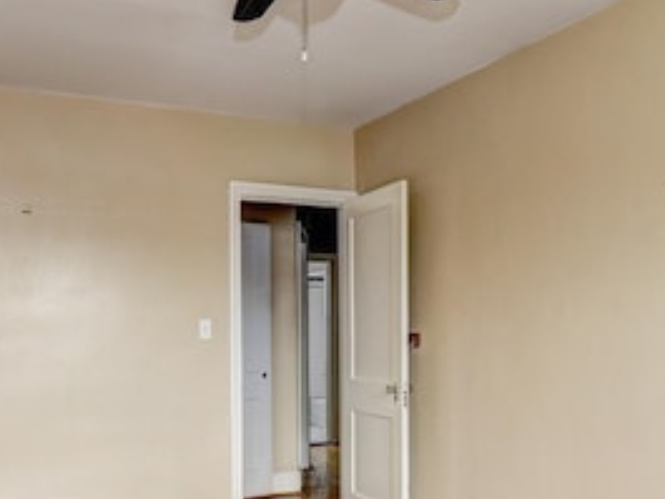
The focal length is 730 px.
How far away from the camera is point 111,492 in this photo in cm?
393

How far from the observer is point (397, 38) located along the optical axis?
3489 mm

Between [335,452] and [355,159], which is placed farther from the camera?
[335,452]

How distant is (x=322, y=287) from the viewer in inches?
327

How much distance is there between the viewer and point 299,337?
567 cm

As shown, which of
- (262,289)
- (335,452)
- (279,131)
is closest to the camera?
(279,131)

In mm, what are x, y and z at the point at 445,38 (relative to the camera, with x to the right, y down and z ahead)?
(494, -942, 3512)

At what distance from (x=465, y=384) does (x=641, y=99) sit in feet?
5.25

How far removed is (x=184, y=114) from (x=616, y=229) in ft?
8.31

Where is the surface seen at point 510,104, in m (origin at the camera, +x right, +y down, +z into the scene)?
(0.84, -0.68, 3.72)

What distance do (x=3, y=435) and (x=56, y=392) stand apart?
14.0 inches

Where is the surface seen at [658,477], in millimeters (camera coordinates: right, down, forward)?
(1250, 896, 2861)

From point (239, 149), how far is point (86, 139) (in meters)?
0.94

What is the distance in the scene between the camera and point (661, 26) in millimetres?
3030

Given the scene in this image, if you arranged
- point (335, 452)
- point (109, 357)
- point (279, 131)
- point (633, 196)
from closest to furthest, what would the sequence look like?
1. point (633, 196)
2. point (109, 357)
3. point (279, 131)
4. point (335, 452)

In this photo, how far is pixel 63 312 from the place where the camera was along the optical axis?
155 inches

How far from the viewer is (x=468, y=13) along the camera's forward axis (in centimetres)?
326

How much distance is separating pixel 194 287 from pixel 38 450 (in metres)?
1.29

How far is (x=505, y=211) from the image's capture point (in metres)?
3.71

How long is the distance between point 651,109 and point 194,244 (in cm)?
251

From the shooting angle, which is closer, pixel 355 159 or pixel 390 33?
pixel 390 33

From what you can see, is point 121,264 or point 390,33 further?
point 121,264

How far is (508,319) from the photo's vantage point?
3.64 metres
